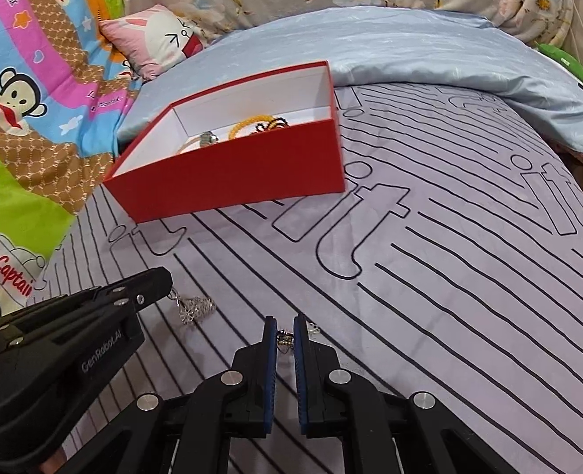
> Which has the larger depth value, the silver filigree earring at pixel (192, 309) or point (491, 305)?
silver filigree earring at pixel (192, 309)
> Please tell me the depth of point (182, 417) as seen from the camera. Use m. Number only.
0.057
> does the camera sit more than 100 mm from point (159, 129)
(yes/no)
Yes.
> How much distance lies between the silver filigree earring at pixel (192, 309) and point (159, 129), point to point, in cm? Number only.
26.1
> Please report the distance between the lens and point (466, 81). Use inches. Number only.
12.1
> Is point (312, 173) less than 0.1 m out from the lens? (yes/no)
No.
